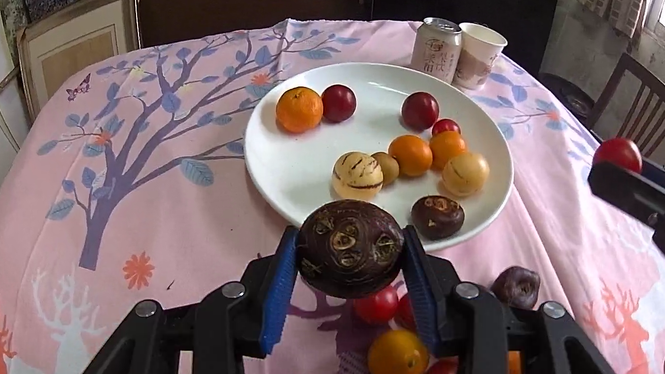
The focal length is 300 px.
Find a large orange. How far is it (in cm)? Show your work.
Pixel: (300, 109)
Edges: (275, 110), (322, 110)
Apparent size = 322 - 275 = 47 px
Real size ~ 4.6 cm
Depth = focal length * real size / apparent size = 300 * 4.6 / 47 = 29.4 cm
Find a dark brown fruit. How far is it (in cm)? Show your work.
Pixel: (349, 243)
Edges: (297, 241), (398, 256)
Apparent size = sqrt((398 - 297)**2 + (256 - 241)**2) = 102 px
Real size ~ 3.8 cm
Depth = focal length * real size / apparent size = 300 * 3.8 / 102 = 11.2 cm
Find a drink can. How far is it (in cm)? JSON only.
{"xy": [438, 36], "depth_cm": 34.9}
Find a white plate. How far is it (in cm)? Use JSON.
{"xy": [289, 168], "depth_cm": 27.1}
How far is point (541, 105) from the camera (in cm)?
38.4
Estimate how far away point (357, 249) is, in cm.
10.4
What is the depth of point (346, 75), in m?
0.359
